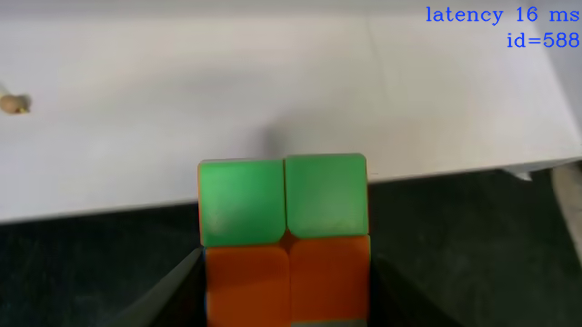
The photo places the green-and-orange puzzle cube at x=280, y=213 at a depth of 3.2 in.
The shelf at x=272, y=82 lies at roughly 8.9 in from the camera.
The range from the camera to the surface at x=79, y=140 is 7.6 in.
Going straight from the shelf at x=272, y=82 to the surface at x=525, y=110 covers 8.8 in.
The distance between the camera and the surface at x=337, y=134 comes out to 8.8 in.
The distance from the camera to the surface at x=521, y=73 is 10.7 in.
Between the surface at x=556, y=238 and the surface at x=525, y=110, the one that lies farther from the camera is the surface at x=556, y=238.
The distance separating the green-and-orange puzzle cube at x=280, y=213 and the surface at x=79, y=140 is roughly 7.0 in.
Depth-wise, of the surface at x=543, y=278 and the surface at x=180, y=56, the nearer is the surface at x=180, y=56.
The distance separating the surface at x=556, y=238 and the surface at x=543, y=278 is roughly 2.0 in.
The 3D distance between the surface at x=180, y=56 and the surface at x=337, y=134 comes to 5.1 in.
